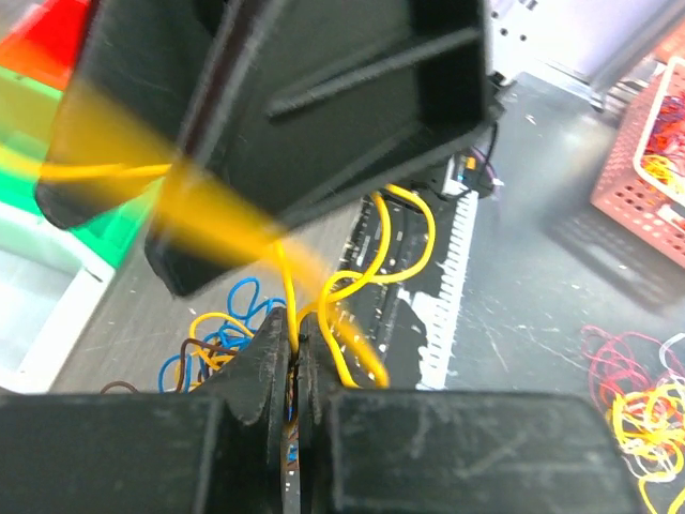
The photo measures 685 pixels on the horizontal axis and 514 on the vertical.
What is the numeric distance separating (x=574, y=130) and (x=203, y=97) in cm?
76.8

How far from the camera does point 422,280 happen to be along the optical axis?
51.9cm

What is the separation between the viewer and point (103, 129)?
4.58 inches

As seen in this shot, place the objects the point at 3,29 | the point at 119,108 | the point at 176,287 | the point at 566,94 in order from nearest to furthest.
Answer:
1. the point at 176,287
2. the point at 119,108
3. the point at 3,29
4. the point at 566,94

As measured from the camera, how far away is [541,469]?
0.032 m

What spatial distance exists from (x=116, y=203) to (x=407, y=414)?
11.5 cm

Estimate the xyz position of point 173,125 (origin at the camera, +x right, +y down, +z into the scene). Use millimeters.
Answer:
(-50, -38, 131)

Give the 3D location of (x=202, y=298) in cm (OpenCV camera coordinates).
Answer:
(-13.4, 3.9, 43.1)

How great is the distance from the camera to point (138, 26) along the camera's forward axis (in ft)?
0.384

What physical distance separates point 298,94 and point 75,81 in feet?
0.214

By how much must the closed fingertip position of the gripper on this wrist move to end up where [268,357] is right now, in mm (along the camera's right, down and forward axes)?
(1, 2, -51)

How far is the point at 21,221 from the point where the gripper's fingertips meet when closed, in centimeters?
29.8

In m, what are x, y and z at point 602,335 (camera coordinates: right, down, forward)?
(0.301, 0.092, 0.568)

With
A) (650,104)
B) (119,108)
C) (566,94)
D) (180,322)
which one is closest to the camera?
(119,108)

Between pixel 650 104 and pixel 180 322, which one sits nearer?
pixel 180 322

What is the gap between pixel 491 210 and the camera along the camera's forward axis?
1.973 feet

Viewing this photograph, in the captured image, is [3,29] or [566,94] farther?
[566,94]

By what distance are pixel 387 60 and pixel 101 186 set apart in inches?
3.19

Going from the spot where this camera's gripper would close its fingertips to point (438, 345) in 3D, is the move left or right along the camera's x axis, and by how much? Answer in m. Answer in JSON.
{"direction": "right", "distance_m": 0.115}

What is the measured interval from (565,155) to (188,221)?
72.5cm

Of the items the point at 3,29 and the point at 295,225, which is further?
the point at 3,29

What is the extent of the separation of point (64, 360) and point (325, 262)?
0.858 ft

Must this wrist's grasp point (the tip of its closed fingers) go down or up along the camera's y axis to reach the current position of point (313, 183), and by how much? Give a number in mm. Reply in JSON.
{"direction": "up", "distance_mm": 34}

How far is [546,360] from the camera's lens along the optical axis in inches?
20.71

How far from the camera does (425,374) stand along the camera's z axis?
0.471 m

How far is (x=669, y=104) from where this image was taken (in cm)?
70.4

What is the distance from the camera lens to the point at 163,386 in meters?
0.386
